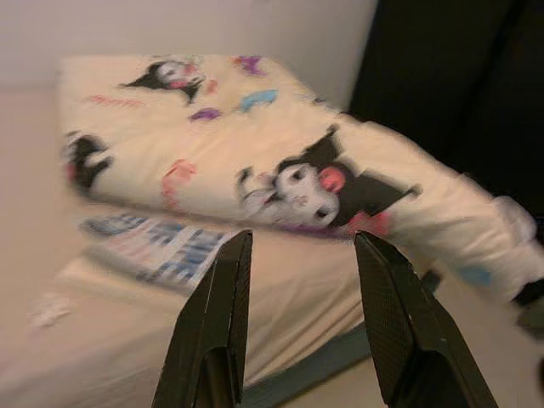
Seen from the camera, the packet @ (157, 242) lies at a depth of 45.7 centimeters.
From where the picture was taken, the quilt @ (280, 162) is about 53.4 centimeters away.
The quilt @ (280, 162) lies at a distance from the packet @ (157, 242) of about 21.5 centimeters.
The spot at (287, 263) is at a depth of 48.3 centimeters.
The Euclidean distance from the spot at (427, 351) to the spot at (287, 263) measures 42.2 centimeters.
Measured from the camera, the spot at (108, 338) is 36.8 centimeters away.
